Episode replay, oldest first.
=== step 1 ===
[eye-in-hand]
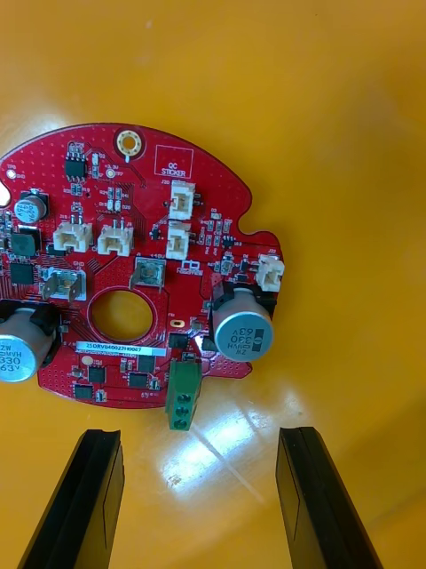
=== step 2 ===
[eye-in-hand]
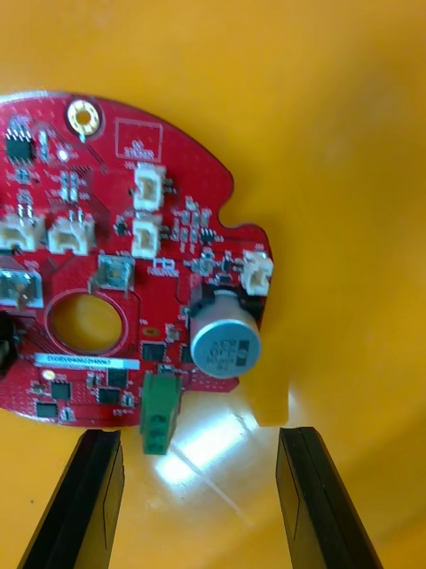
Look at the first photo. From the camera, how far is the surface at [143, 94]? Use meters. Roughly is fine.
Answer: about 0.10 m
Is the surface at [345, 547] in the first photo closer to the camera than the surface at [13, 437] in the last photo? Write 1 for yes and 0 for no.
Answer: 1
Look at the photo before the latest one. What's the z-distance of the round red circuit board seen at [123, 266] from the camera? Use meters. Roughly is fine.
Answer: about 0.10 m
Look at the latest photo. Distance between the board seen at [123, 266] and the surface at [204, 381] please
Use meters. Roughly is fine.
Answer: about 0.04 m
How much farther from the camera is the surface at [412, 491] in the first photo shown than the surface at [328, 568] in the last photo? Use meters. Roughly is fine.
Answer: 0.08 m
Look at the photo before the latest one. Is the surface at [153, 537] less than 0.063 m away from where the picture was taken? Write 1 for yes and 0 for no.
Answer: 0
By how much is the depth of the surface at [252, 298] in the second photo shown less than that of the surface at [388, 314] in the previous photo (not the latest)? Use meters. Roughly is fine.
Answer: 0.04 m
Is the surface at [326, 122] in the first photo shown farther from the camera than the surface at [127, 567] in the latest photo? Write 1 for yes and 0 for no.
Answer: 0
